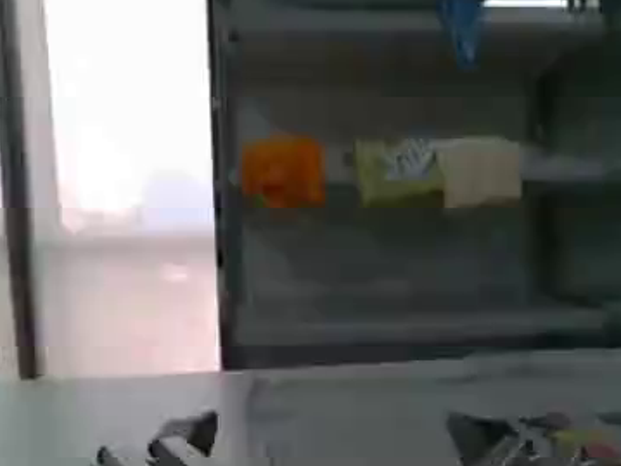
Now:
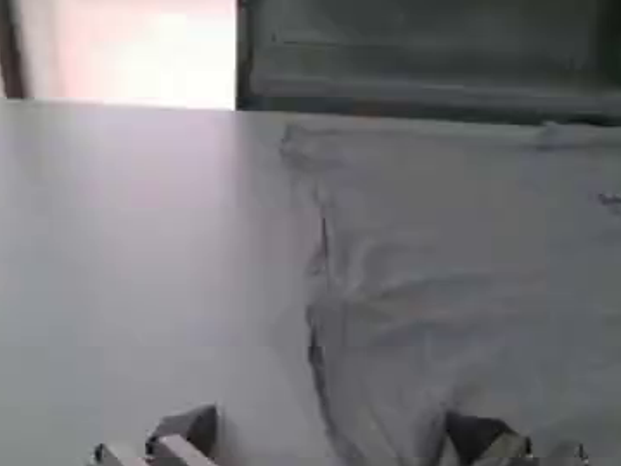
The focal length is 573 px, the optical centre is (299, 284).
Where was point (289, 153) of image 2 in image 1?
[254, 407]
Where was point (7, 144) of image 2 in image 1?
[23, 422]
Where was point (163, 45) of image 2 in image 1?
[160, 308]
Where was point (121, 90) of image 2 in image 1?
[123, 349]
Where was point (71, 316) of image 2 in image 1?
out of view
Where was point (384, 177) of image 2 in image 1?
[331, 420]
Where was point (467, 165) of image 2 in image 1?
[402, 402]
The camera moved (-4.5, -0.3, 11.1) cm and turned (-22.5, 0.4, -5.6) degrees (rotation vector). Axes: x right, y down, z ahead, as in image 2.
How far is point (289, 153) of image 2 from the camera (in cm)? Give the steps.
In image 1: (254, 407)
Lens distortion: small
Corrected for the turn = (254, 407) rotated by (22.5, -0.4, 5.6) degrees = (249, 174)
Shift in x = 249 - 289 = -40 px
Pixels from centre = 249 - 299 = -50 px
Depth = (focal length * move right - pixels from centre * move ahead) / shift = (573 * (-4.5) - (-50) * 11.1) / (-40) = (-2578.5 - (-555)) / (-40) = -2023.5 / (-40) = 50.6 cm
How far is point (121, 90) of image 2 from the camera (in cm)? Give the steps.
In image 1: (123, 349)
Lens distortion: small
Corrected for the turn = (123, 349) rotated by (22.5, -0.4, 5.6) degrees = (117, 101)
Shift in y = 101 - 90 = 11 px
Pixels from centre = 101 - 284 = -183 px
Depth = (focal length * move down - pixels from centre * move ahead) / shift = (573 * (-0.3) - (-183) * 11.1) / 11 = (-171.9 - (-2031.3)) / 11 = 1859.4 / 11 = 169.0 cm
